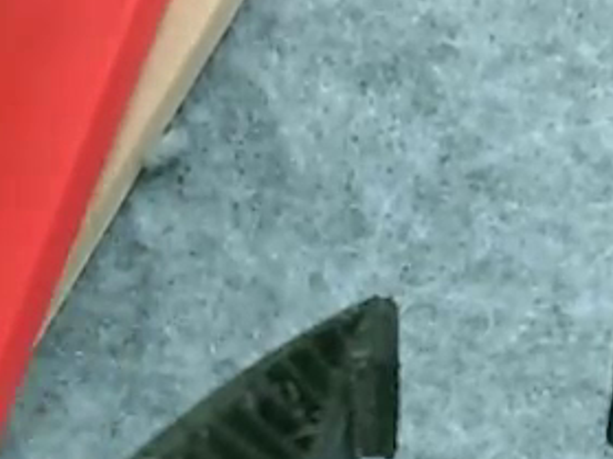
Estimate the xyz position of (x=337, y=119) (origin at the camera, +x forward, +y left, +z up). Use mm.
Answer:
(161, -5, 18)

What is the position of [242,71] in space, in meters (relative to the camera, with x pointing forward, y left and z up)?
(0.164, 0.010, 0.026)

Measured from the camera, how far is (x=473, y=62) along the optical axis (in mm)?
158

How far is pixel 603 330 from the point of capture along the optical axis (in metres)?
0.152

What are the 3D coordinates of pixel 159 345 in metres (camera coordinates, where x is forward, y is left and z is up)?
(0.164, 0.023, -0.018)

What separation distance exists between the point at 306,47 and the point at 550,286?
0.055 m

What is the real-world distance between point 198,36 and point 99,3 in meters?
0.017

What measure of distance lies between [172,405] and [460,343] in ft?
0.151

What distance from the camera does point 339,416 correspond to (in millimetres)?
106

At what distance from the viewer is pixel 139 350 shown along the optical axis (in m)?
0.164

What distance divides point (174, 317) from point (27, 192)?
3.2 centimetres

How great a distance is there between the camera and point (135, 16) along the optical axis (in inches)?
5.64

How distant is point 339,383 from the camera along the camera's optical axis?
11.0cm

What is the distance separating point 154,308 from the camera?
0.538 feet

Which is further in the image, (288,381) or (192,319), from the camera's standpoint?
(192,319)

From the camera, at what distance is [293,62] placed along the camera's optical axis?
6.39 inches

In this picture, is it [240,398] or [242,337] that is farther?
[242,337]

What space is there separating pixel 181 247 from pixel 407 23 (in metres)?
0.051

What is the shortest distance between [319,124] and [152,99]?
0.085ft

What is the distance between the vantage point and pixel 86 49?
14.4 centimetres

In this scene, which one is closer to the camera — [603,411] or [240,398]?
[240,398]
